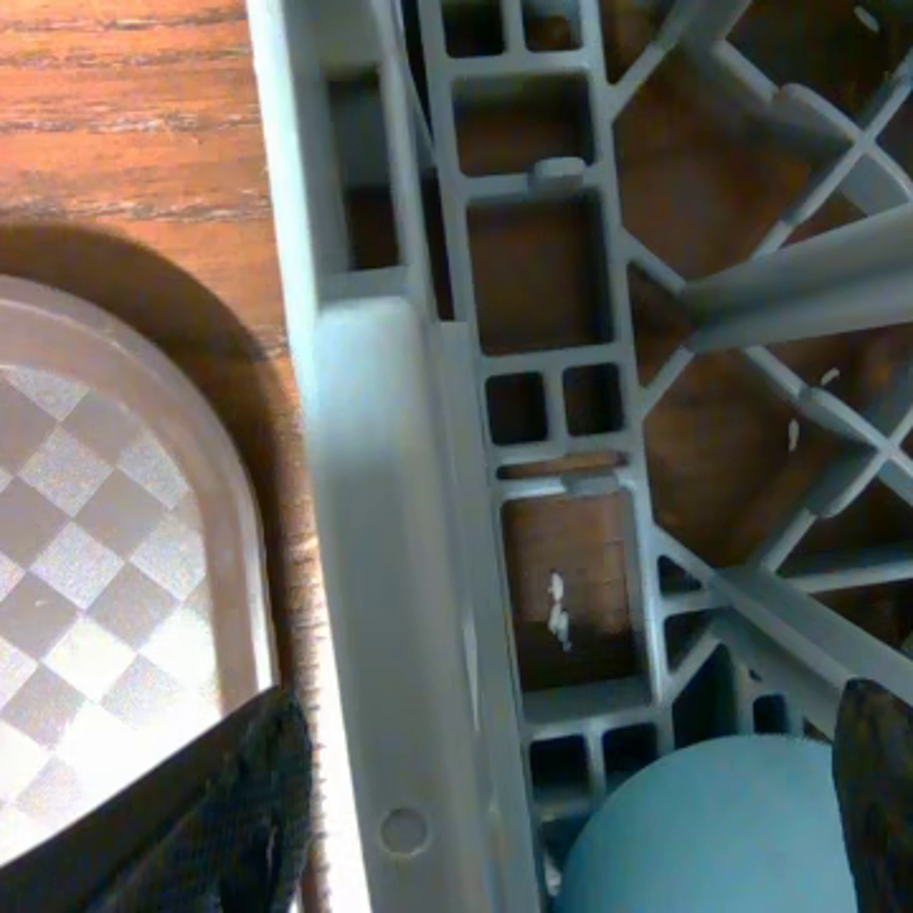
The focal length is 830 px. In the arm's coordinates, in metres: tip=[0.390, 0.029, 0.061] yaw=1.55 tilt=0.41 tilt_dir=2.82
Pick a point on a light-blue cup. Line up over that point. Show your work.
Light-blue cup: at (711, 838)
Spot straight below the gripper: (512, 619)
Error right in the picture ~ 0.029 m
Error up in the picture ~ -0.027 m
Picture right, in the arm's axes = (cos(yaw), sin(yaw)) = (cos(1.55), sin(1.55)) = (0.021, 1.000)
Picture up, in the arm's axes = (-sin(yaw), cos(yaw)) = (-1.000, 0.021)
Move = error right * picture right + error up * picture up = 0.029 * (0.021, 1.000) + (-0.027) * (-1.000, 0.021) = (0.028, 0.028) m
New position = tip + move = (0.390, 0.029) + (0.028, 0.028) = (0.418, 0.057) m
Distance to move = sqrt(0.028**2 + 0.028**2) = 0.040 m
Lined up already (within 0.02 m)? 0.040 >= 0.02, so no
